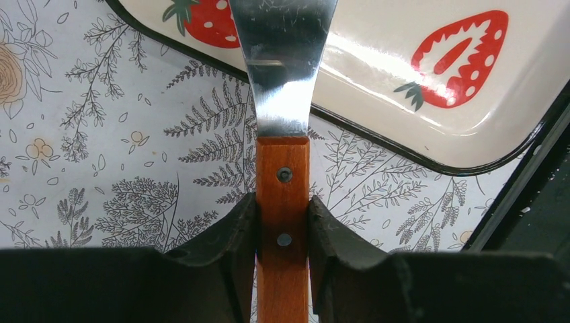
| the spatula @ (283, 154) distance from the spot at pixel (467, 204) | 0.15 meters. |
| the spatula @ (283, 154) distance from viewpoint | 0.12 meters. |
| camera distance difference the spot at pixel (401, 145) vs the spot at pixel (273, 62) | 0.05 meters. |
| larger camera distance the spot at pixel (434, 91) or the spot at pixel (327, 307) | The spot at pixel (434, 91). |
